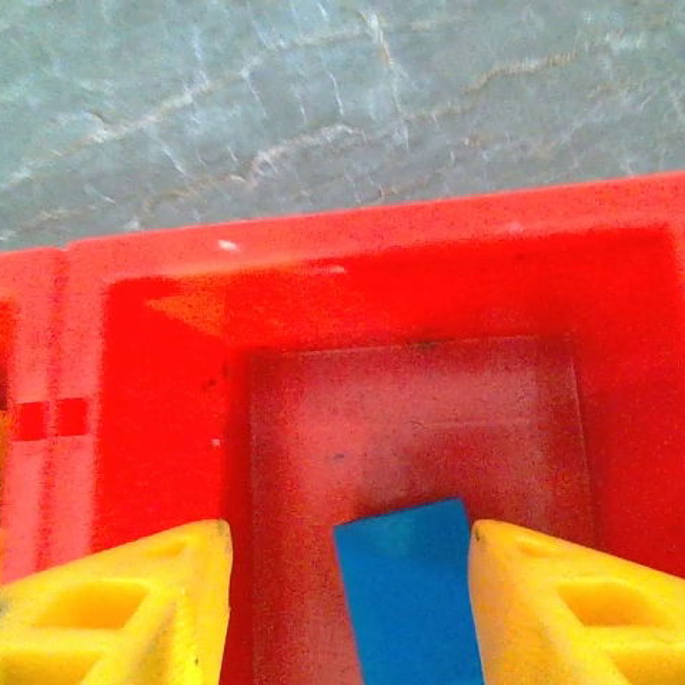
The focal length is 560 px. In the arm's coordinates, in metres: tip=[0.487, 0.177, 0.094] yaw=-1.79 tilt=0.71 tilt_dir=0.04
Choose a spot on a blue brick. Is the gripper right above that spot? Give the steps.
Blue brick: pixel (410, 601)
Going straight down, the gripper lands at: (385, 525)
Gap right in the picture ≈ 0.005 m
Gap up in the picture ≈ -0.016 m
Picture right, in the arm's axes = (cos(yaw), sin(yaw)) = (cos(-1.79), sin(-1.79)) = (-0.217, -0.976)
Picture up, in the arm's axes = (-sin(yaw), cos(yaw)) = (0.976, -0.217)
Move = gap right × picture right + gap up × picture up = 0.005 × (-0.217, -0.976) + (-0.016) × (0.976, -0.217) = (-0.017, -0.001) m
Target = tip + move = (0.487, 0.177) + (-0.017, -0.001) = (0.470, 0.176) m
Length of the move = √((-0.017)² + (-0.001)²) = 0.017 m
Lined up (within 0.02 m)? 0.017 < 0.02, so yes
